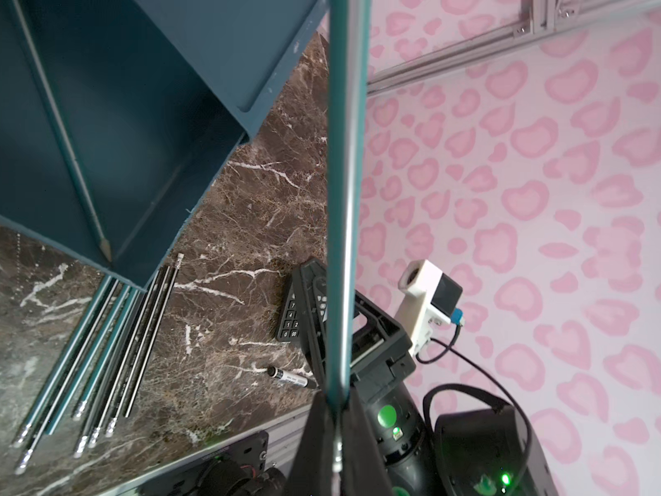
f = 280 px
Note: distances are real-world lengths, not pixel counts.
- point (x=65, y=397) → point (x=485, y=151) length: 721 mm
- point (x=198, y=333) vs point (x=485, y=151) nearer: Point (x=198, y=333)
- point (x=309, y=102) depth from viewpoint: 544 mm
